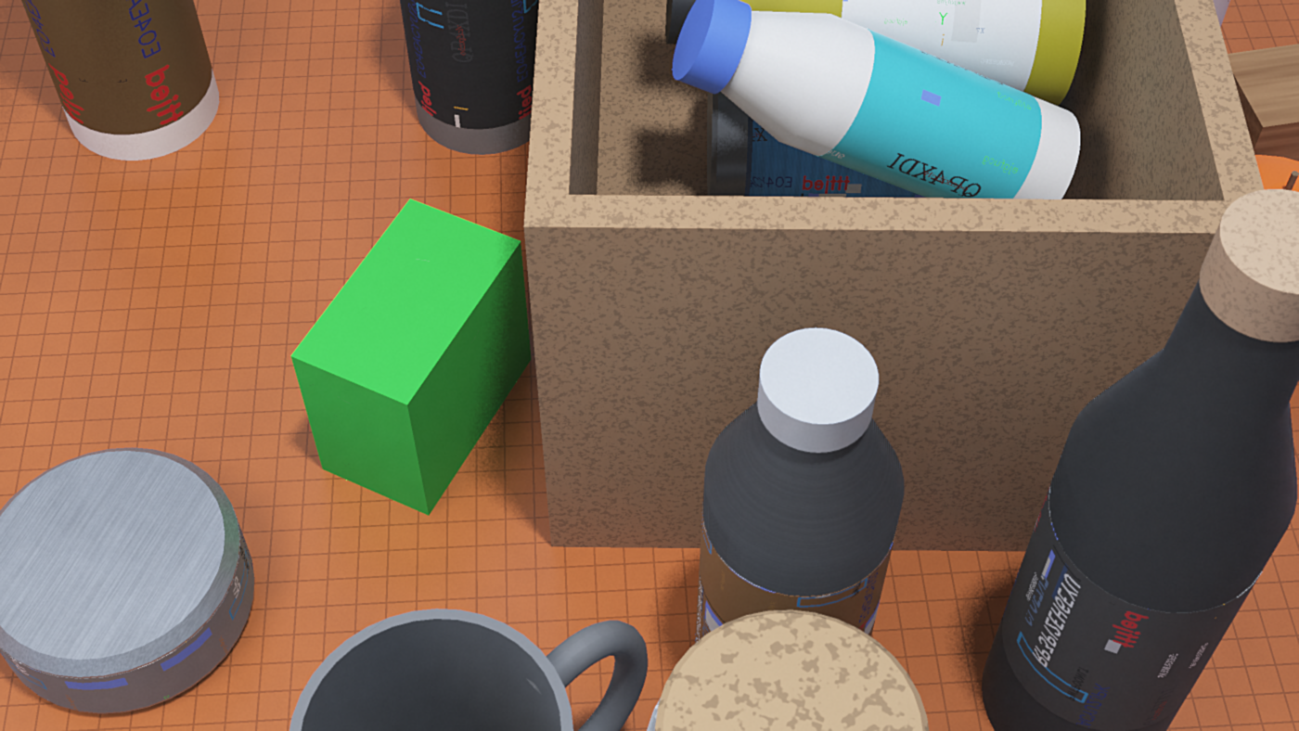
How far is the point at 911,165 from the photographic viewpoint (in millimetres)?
549

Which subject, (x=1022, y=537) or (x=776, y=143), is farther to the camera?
(x=776, y=143)

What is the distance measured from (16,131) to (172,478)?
0.723ft

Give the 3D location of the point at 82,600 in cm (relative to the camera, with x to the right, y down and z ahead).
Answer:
(-17.9, 7.4, 54.0)

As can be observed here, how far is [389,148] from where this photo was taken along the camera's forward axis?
2.305ft

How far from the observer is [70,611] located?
538 mm

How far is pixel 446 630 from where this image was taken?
462mm

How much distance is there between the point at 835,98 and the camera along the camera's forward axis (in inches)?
20.96

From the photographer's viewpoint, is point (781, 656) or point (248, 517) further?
point (248, 517)

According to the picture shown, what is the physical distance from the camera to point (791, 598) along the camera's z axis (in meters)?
0.473

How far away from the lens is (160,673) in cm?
54.0

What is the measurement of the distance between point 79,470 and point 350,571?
0.096 m

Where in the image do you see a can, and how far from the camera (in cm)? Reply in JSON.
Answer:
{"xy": [121, 580], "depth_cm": 54.5}

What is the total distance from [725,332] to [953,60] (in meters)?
0.147

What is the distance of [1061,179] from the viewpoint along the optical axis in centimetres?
55.7

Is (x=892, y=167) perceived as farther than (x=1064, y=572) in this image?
Yes

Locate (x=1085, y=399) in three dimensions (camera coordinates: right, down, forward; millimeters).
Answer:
(132, 10, 517)

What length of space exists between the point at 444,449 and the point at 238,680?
0.102 metres
